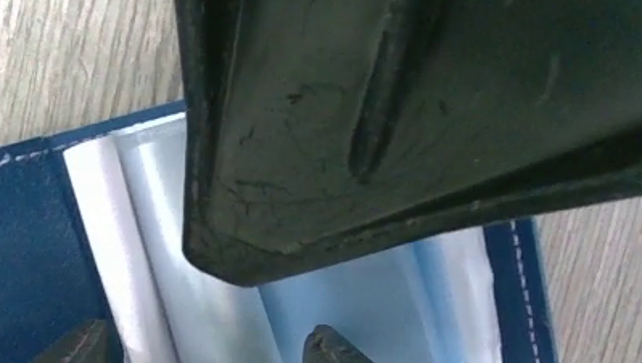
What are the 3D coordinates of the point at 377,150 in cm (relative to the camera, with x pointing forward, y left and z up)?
(8.6, -0.6, 0.4)

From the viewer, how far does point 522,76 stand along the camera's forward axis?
75 millimetres

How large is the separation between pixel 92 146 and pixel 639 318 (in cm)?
16.0

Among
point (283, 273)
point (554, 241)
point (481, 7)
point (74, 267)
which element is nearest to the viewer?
point (481, 7)

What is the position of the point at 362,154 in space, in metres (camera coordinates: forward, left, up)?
(0.087, -0.005, 0.003)

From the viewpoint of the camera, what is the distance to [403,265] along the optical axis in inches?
5.60

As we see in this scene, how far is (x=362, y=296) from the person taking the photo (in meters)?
0.142

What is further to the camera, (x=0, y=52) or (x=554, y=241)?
(x=554, y=241)

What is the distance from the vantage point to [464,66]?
7.6 centimetres

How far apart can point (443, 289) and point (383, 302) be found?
0.012 meters

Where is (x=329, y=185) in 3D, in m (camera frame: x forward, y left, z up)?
(0.091, -0.001, -0.001)

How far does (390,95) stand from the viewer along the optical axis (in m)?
0.081

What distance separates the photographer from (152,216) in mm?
129

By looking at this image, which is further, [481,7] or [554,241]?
[554,241]

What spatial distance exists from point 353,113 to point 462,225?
0.019 meters

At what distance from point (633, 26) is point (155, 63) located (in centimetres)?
11.1

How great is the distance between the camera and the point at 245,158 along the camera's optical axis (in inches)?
3.69

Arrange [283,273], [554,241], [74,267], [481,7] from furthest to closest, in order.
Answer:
[554,241] > [74,267] > [283,273] > [481,7]

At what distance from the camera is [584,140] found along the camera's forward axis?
0.250 feet

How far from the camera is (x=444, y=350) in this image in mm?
143

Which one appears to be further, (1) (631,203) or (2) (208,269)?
(1) (631,203)
